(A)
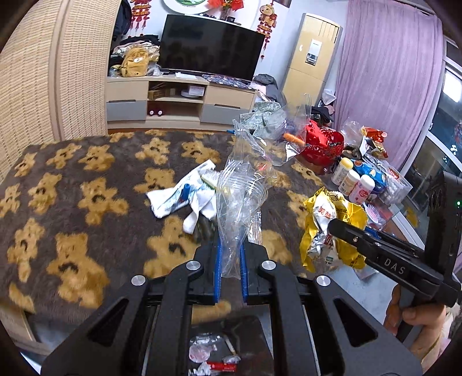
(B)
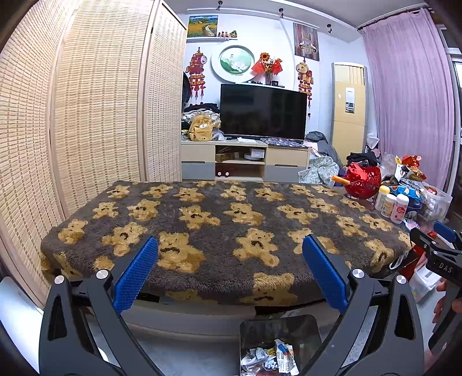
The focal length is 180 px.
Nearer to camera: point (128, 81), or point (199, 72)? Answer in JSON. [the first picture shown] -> {"result": "point (128, 81)"}
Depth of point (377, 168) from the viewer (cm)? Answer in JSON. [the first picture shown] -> {"result_cm": 53.8}
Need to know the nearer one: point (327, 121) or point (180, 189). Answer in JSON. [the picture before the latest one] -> {"result": "point (180, 189)"}
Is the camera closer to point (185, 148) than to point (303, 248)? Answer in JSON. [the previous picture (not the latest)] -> {"result": false}
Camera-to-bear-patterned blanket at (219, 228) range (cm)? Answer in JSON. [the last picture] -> {"result_cm": 44.5}
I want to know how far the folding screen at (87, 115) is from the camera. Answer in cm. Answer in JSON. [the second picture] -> {"result_cm": 52.7}
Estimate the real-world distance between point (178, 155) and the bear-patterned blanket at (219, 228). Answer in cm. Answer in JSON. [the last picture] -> {"result_cm": 100.9}
